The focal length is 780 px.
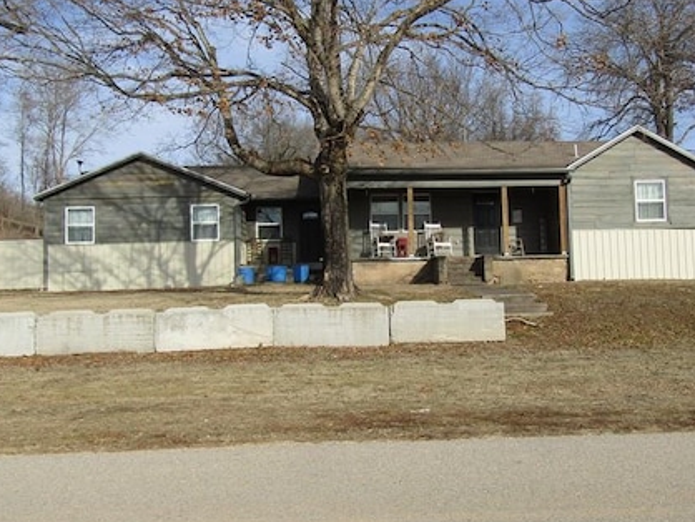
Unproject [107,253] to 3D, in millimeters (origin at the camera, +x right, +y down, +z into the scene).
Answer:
(-7768, -257, 26085)

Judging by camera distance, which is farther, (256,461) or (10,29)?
(10,29)

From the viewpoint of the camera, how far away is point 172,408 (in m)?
8.33

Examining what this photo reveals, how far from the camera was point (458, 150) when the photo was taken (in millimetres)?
26032

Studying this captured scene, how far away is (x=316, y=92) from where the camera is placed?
16.1 metres

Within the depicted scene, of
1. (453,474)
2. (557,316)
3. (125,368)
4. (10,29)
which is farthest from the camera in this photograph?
(10,29)

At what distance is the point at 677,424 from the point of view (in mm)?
6749

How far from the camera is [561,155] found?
25640 mm

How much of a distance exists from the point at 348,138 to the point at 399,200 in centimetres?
990

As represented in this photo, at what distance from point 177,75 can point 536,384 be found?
396 inches

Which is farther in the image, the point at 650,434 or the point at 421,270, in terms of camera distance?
the point at 421,270

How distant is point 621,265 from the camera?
2380cm

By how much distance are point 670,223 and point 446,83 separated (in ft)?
34.3

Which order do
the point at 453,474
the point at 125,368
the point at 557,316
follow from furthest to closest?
the point at 557,316 → the point at 125,368 → the point at 453,474

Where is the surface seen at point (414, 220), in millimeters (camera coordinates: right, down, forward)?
(2254, -1361, 26002)

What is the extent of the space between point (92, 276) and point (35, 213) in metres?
51.1

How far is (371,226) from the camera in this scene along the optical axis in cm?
2569

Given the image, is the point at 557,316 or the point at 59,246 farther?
the point at 59,246

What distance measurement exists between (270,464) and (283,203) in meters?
21.3

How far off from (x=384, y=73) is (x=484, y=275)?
24.9 feet

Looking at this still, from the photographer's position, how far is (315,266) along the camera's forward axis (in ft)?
84.8

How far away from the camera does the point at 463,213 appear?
85.8 feet

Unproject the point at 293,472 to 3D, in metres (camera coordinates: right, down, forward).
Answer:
(-0.38, 1.53, 5.75)
